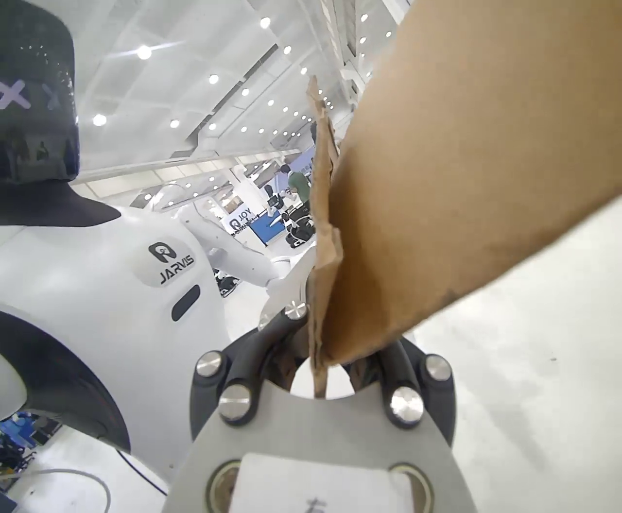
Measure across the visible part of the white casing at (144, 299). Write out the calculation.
Physical size ≈ 20.4 cm
Edges: (80, 358), (201, 247)
Size in pixels = √((201 − 80)² + (358 − 247)²) = 164 px
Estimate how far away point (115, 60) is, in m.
2.693
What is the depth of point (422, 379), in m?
0.070
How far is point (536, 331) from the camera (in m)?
0.406
